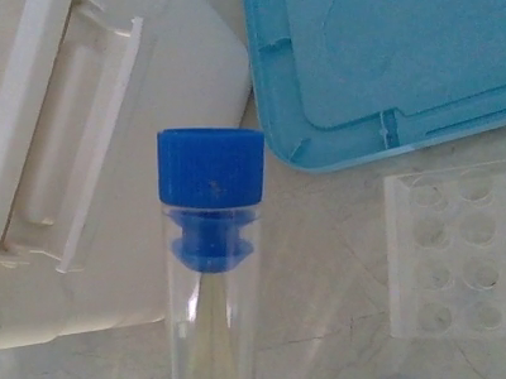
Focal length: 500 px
**Question:** The blue lid at pixel (386, 57) from the blue cap at pixel (211, 168), distance?
**Answer:** Best guess: 24 centimeters.

**Question:** What's the camera's distance to the blue cap at pixel (211, 168)?
**Answer:** It's about 7 centimeters away.

